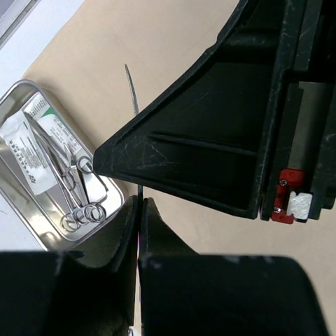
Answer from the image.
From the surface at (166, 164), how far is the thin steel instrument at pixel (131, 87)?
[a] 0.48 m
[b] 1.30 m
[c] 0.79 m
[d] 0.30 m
d
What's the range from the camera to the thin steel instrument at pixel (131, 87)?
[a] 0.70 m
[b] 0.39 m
b
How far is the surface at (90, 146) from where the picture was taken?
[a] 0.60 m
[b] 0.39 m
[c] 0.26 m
b
